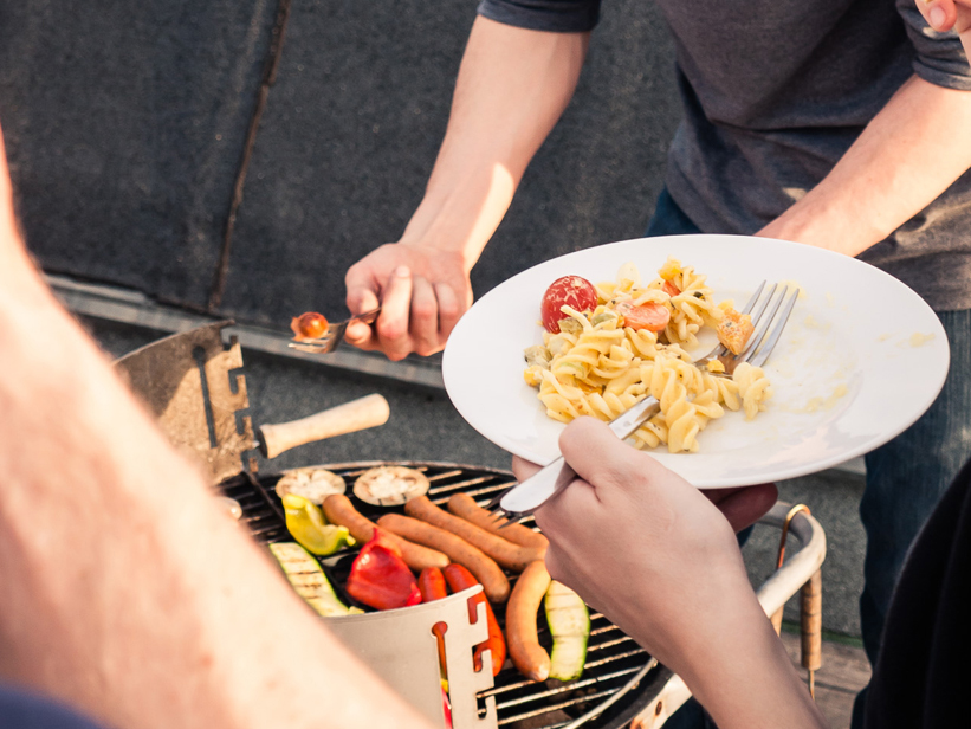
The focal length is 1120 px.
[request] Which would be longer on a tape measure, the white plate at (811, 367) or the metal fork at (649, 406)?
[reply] white plate
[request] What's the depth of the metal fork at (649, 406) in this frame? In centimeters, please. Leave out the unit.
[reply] 59.4
